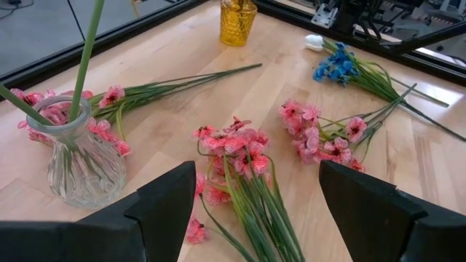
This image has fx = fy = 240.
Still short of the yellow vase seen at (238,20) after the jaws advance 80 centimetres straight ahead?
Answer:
No.
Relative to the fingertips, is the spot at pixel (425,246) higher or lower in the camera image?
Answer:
Lower.
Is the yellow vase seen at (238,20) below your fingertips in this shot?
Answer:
No.
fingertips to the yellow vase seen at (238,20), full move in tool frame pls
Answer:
Left by 0.5 centimetres / up by 10.6 centimetres / forward by 41.5 centimetres.
